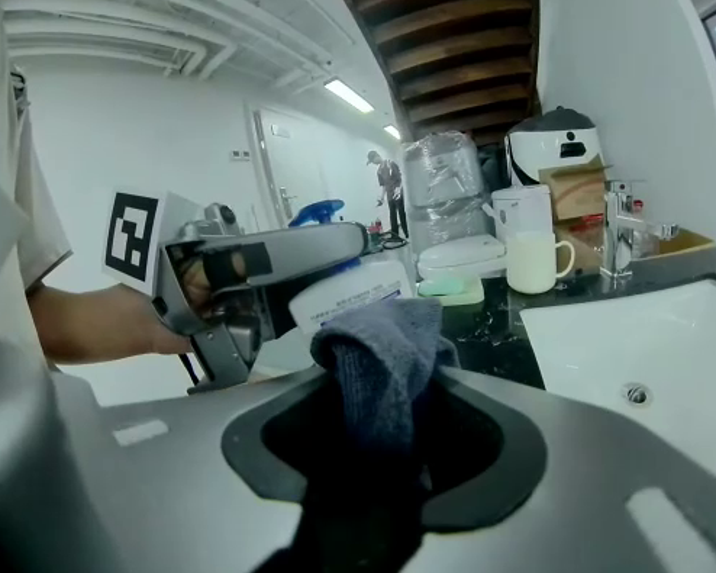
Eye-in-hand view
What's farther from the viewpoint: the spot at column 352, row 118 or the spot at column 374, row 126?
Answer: The spot at column 374, row 126.
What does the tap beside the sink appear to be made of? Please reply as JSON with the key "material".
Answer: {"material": "metal"}
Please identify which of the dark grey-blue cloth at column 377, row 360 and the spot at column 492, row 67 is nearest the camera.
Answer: The dark grey-blue cloth at column 377, row 360.
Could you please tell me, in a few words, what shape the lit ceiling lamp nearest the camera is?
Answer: Long and rectangular
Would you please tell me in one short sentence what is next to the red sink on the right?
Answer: The sink on the right is actually white, and a dark countertop is next to it.
